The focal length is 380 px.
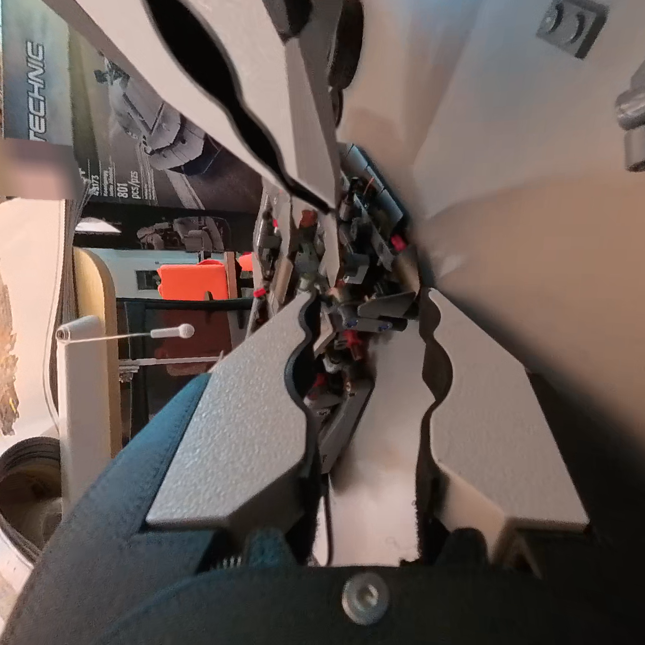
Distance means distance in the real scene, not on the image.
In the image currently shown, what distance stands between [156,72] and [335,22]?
59 millimetres

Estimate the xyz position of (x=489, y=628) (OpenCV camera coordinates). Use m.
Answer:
(0.021, 0.037, 0.043)

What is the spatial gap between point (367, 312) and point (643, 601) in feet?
0.370

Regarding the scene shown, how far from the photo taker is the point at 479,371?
0.289 ft

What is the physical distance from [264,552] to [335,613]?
15 millimetres

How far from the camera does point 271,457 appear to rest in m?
0.073

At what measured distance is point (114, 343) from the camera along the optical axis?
1.052 feet

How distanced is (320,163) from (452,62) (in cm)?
5.8

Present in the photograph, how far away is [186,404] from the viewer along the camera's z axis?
88mm

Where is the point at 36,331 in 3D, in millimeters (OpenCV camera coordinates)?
(-213, 8, 323)

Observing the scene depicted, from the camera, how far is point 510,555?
5.8 cm

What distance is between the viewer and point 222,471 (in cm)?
7.2

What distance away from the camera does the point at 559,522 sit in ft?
0.184

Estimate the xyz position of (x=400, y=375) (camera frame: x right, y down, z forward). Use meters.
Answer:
(0.039, 0.026, 0.178)

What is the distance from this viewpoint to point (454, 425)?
7.5 centimetres

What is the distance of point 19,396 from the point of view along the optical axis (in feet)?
1.045
